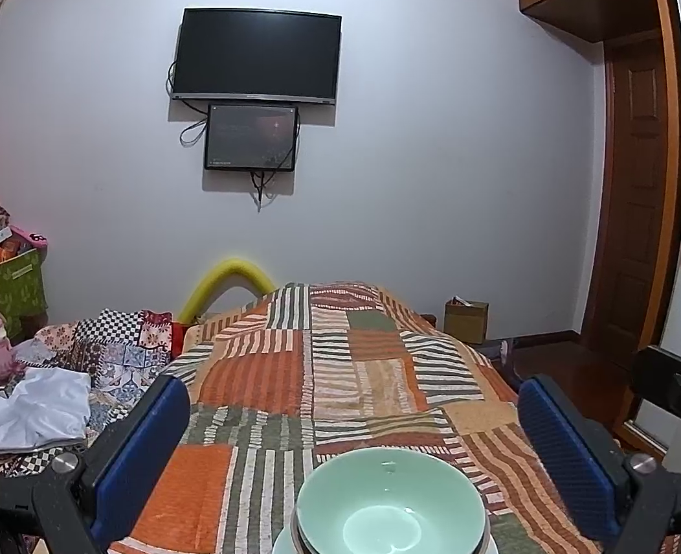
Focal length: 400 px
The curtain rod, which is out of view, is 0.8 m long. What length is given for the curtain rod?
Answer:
0.8 m
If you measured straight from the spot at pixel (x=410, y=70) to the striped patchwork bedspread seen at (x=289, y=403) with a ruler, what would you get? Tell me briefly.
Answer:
It's about 1.70 metres.
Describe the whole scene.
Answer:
A bedroom is seen from between two dark gripper jaws with blue pads. A pale green bowl sits in front on a bed covered with an orange, green and cream patchwork spread. Two screens hang on the plain wall behind, and there is a brown wooden door on the right.
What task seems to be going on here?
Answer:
The gripper seems to be getting ready to pick up or move the bowl.
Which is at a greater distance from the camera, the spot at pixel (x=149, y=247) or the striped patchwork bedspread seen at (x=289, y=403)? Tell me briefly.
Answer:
The spot at pixel (x=149, y=247) is the more distant one.
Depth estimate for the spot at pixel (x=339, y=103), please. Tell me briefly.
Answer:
Looks like 1.70 metres.
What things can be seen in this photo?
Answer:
Bowl, patchwork bedspread, two wall screens, yellow tube, box, white cloth, door, gripper jaws
